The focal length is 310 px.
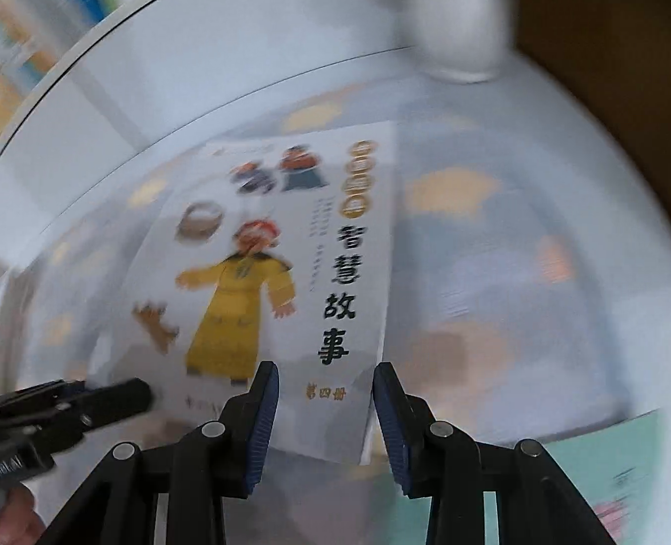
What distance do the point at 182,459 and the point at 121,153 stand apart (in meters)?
0.509

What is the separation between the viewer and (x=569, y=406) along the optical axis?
117mm

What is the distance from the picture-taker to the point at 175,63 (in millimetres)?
296

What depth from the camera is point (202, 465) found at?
5.8 centimetres

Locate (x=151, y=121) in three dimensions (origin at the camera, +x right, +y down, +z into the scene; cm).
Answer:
(-26.9, -23.1, 35.8)

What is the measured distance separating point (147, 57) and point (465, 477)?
48.0 cm

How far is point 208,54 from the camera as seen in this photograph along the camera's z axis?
301mm

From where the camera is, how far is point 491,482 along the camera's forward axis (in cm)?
5.9

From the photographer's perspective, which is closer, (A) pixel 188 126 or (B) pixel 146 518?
(B) pixel 146 518

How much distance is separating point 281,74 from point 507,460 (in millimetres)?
458

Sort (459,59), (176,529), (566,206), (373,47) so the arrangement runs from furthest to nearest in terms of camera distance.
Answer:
1. (373,47)
2. (459,59)
3. (566,206)
4. (176,529)

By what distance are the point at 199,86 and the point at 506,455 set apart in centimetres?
47.6

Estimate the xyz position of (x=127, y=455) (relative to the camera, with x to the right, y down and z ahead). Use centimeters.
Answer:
(-5.5, 4.8, 5.7)

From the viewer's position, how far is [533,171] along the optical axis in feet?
0.638

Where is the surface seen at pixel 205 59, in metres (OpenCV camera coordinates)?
(-0.165, -0.284, 0.307)

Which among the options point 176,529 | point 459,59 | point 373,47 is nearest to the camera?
point 176,529

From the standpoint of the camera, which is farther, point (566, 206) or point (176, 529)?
point (566, 206)

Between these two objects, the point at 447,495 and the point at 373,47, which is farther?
the point at 373,47

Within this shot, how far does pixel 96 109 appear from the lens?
0.299 metres

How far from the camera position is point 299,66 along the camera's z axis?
354 millimetres

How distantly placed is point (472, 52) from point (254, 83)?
287mm

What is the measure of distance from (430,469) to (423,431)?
12 millimetres

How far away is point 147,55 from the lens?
0.268 m
